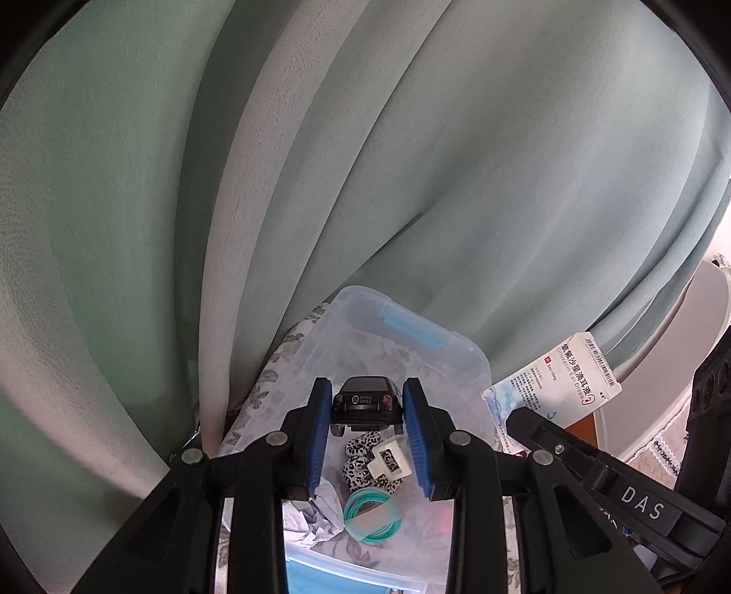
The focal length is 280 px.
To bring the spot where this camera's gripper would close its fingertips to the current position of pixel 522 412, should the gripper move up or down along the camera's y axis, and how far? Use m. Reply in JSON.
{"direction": "down", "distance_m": 0.022}

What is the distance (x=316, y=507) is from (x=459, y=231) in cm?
36.1

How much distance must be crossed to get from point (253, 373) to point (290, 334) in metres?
0.087

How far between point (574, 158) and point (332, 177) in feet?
0.975

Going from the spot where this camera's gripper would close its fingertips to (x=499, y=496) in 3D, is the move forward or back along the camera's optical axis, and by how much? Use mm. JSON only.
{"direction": "back", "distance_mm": 73}

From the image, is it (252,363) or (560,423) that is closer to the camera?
(560,423)

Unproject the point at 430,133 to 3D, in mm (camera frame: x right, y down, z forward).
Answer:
(79, -217, 279)

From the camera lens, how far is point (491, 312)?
1.397 feet

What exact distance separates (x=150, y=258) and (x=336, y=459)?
0.313 m

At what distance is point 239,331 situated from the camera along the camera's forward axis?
335mm

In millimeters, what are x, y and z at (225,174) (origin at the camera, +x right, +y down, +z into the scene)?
(-85, -84, 139)

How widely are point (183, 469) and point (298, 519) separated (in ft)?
0.610

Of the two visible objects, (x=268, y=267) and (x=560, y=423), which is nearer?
(x=560, y=423)

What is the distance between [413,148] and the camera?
0.942 feet

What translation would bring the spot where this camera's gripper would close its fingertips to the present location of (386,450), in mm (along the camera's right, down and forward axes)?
(27, 133, 186)

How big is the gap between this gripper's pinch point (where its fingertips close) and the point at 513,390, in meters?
0.099

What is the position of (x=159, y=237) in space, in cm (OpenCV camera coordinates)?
(-15.9, -6.0, 16.9)

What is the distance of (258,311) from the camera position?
1.087 feet

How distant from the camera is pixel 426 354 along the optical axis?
13.93 inches

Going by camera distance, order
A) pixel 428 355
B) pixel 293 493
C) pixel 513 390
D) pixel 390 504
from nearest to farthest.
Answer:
1. pixel 293 493
2. pixel 513 390
3. pixel 390 504
4. pixel 428 355

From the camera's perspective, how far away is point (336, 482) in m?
0.304

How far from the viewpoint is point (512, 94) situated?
0.226m

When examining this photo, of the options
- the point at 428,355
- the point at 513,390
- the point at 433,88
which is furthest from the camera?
the point at 428,355

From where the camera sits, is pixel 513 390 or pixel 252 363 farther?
pixel 252 363

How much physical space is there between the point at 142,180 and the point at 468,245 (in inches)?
14.20

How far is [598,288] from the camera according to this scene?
0.316 meters

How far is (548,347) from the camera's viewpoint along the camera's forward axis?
41.4cm
